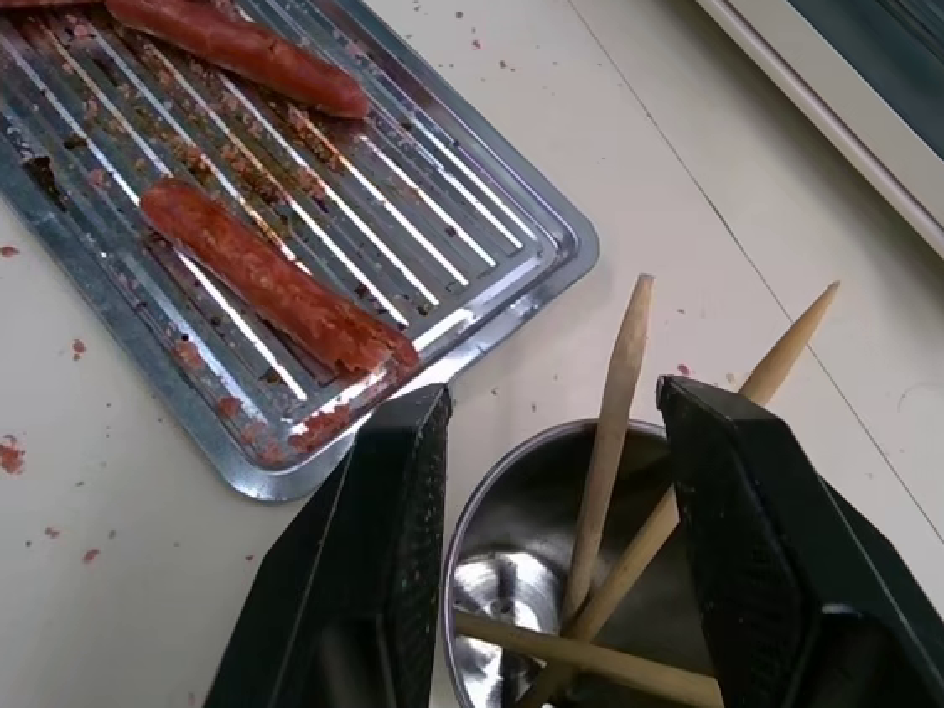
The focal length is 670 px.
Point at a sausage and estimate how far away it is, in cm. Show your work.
Position in the image: (243, 47)
Edge pixels: (229, 69), (249, 23)
Span in pixels = sqrt((249 - 229)^2 + (69 - 23)^2) = 50 px
Physical span: about 1.8 cm
Distance from the camera = focal length * physical span / span in pixels = 670 * 1.8 / 50 = 24.1 cm
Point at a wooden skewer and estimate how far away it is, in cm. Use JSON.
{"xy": [515, 638], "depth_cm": 14.2}
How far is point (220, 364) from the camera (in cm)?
19.0
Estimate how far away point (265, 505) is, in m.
0.187
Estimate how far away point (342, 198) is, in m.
0.234
